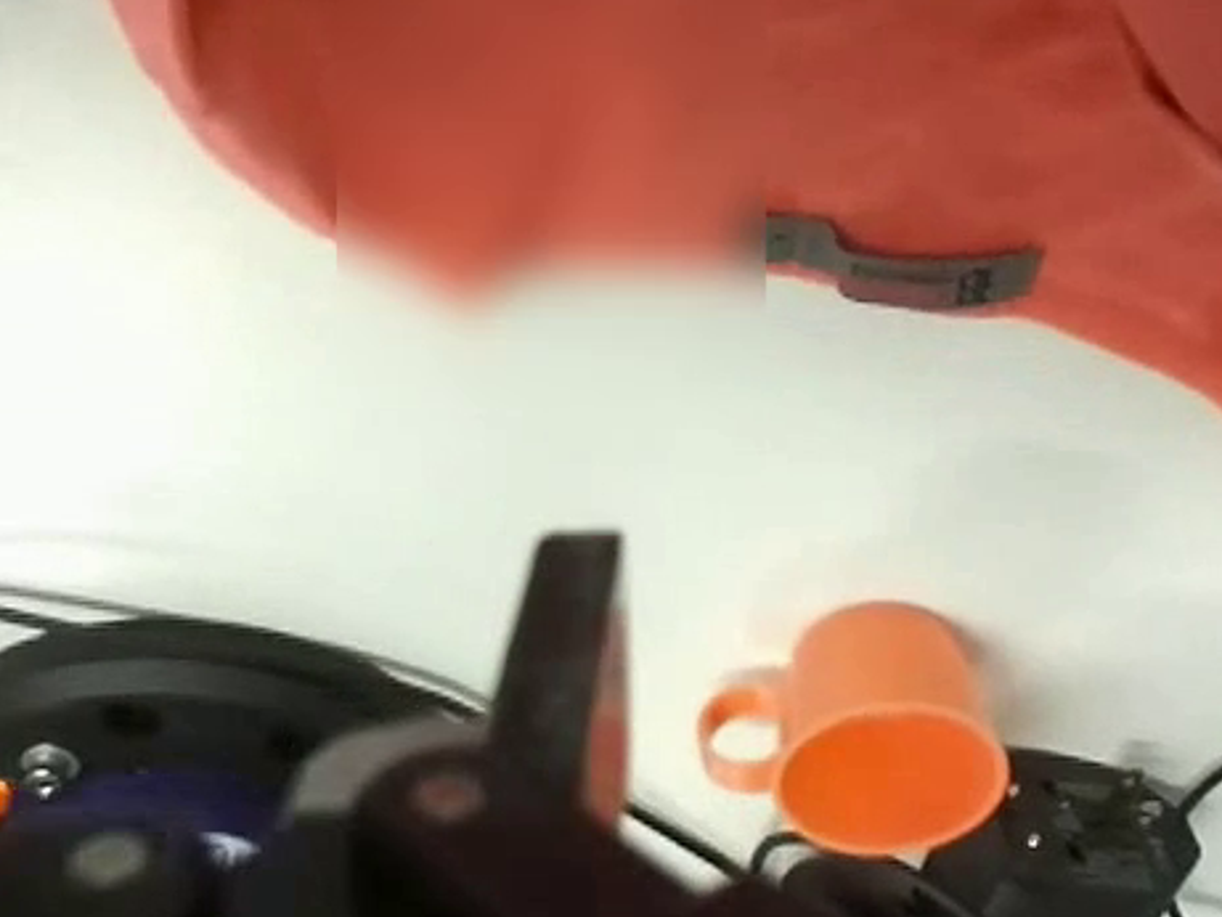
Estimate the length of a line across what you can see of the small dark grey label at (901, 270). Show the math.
Physical size ~ 5.9 cm
Opposite edges: (761, 249), (1028, 289)
Size in pixels = sqrt((1028 - 761)**2 + (289 - 249)**2) = 270 px
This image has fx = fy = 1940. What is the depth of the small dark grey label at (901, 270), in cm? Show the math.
Depth = focal length * physical size / size in pixels = 1940 * 5.9 / 270 = 42.4 cm
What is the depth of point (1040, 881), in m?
0.520
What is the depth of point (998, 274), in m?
0.423
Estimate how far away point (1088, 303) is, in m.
0.434
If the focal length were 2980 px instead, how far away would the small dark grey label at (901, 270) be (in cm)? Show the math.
Depth = focal length * physical size / size in pixels = 2980 * 5.9 / 270 = 65.1 cm
